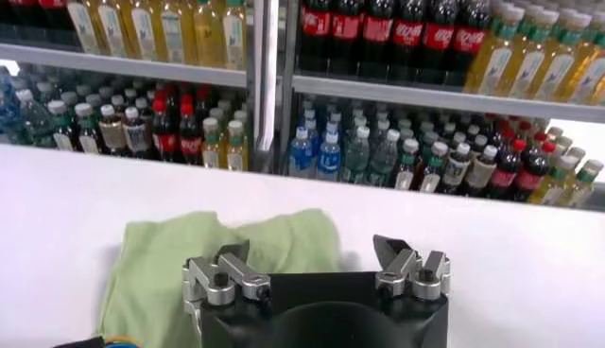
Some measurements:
- depth at the point at 69,101: 36 inches.
- lens-to-point at 454,280 distance: 9 inches.
- the point at 529,65 vs the point at 38,253 farther: The point at 529,65.
